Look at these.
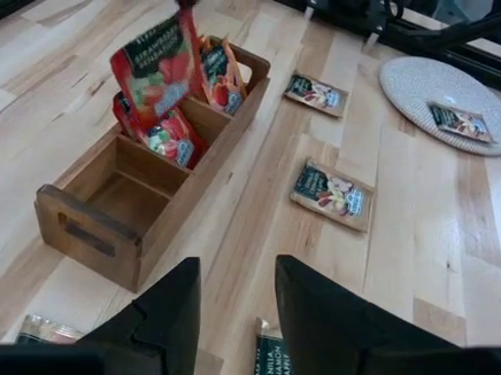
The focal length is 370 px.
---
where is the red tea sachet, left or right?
Left

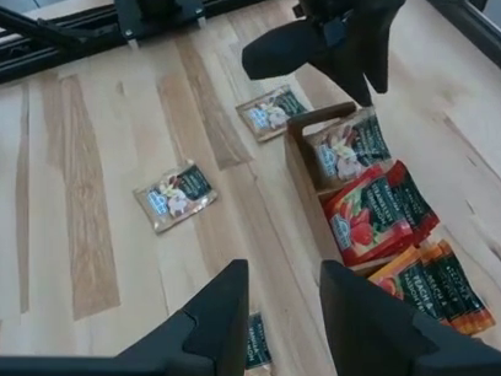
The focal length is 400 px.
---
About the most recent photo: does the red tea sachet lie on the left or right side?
Right

